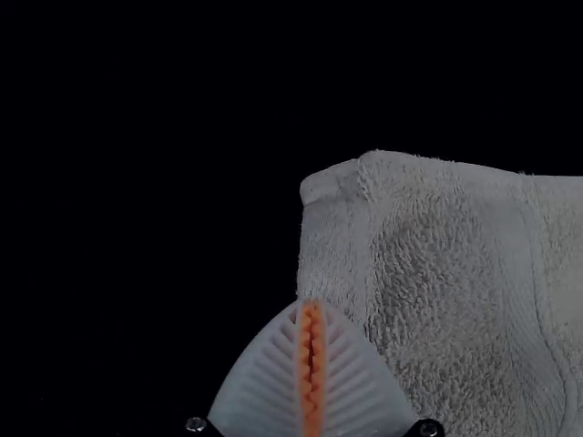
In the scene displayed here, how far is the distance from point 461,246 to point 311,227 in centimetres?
5.8

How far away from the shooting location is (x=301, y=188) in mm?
207

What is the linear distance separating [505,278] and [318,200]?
0.08 metres

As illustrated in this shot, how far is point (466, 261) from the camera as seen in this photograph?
162 millimetres

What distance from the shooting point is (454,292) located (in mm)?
158

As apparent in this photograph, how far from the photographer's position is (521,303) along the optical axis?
15.5cm

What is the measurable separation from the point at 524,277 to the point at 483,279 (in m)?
0.02

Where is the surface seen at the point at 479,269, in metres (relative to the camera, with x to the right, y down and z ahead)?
(0.054, 0.014, 0.161)

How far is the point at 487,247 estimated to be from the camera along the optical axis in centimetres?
16.4

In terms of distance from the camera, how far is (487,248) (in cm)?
16.4

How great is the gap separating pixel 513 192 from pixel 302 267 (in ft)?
0.28

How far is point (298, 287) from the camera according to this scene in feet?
0.60

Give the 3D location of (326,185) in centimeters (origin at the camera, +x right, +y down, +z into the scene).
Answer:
(0.3, -1.7, 20.2)

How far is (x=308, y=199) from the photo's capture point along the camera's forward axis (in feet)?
0.67

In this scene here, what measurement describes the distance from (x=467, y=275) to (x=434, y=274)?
0.46 inches

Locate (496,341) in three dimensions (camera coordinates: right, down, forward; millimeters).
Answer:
(58, 37, 151)

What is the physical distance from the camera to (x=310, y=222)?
194 mm
